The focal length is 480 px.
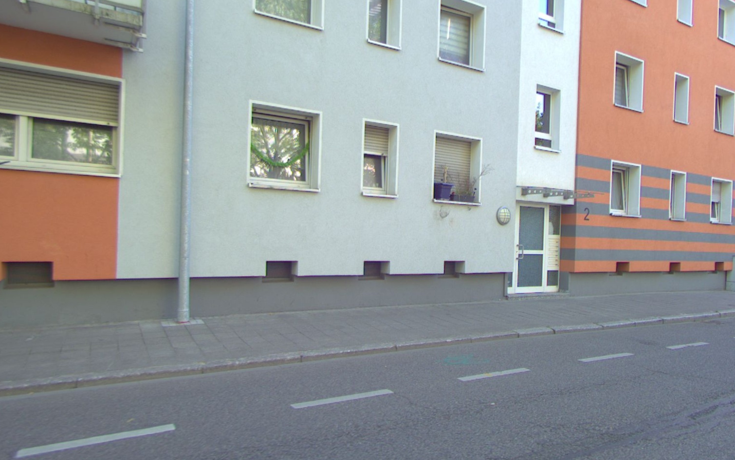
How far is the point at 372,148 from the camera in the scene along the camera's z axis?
9327mm

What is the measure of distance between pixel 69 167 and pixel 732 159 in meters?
18.7

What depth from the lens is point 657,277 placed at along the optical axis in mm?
14076

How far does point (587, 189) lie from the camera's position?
12071 millimetres

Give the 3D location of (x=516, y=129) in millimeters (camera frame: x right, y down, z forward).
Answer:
(3408, -2202, 10961)

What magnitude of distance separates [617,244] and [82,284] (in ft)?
40.4

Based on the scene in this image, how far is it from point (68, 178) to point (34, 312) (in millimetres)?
1835

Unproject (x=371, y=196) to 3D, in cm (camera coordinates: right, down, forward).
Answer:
(7, -60, 899)

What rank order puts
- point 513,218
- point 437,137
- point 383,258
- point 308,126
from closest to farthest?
point 308,126
point 383,258
point 437,137
point 513,218

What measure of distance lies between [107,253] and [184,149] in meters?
1.80

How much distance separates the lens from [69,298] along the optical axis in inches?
266

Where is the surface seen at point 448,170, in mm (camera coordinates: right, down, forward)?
(1724, -1226, 10278)

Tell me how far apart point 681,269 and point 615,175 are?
12.8 feet

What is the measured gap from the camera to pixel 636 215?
13207mm

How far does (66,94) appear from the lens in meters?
6.85

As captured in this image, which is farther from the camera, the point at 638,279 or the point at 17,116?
the point at 638,279

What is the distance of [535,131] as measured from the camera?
11611 millimetres

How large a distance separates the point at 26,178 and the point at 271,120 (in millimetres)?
3905

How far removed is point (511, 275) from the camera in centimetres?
1151

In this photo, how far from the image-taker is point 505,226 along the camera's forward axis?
10739 millimetres

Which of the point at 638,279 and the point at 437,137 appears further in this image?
the point at 638,279

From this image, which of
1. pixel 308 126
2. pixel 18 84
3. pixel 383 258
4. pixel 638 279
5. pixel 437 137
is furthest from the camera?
pixel 638 279
